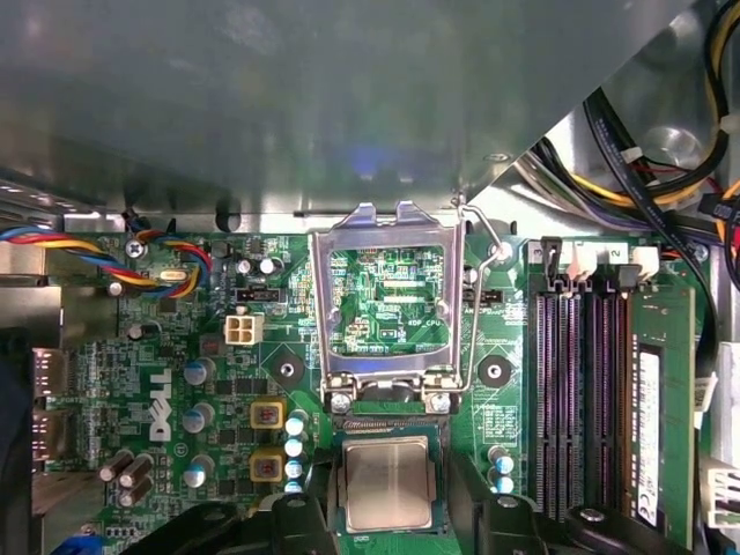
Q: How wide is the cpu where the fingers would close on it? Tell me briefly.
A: It measures about 0.028 m.
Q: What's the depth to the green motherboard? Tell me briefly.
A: The depth is 0.166 m.
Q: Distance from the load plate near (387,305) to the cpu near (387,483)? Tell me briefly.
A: Best guess: 0.062 m.
